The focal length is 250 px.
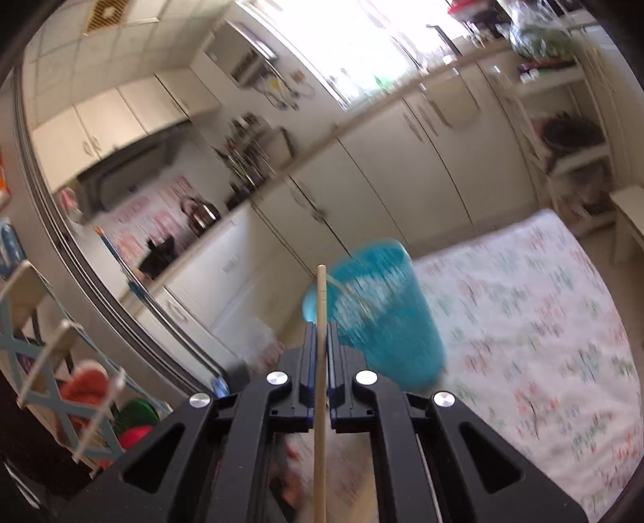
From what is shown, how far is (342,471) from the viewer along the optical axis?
0.737 feet

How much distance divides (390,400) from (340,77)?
177.6cm

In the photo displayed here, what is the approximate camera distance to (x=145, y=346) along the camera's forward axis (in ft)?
1.733

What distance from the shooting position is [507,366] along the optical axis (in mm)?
205

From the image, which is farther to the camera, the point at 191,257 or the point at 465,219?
the point at 191,257

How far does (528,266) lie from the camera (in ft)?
0.893

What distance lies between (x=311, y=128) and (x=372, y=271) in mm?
1617

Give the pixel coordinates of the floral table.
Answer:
(564, 322)

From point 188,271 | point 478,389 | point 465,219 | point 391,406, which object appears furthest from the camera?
point 188,271

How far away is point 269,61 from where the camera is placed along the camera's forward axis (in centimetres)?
119.9

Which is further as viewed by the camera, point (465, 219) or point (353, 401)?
point (465, 219)

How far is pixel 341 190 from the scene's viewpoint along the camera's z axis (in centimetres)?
121.8

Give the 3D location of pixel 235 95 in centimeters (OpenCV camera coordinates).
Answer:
(-69.4, -140.0, 153.5)

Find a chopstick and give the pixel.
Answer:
(321,362)

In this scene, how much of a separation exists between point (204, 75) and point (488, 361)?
252.8 cm

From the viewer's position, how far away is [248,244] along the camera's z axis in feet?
4.790

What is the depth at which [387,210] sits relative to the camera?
1.185m

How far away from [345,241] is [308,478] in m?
1.286

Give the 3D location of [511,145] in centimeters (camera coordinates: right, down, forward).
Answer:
(76.8, -50.3, 68.5)
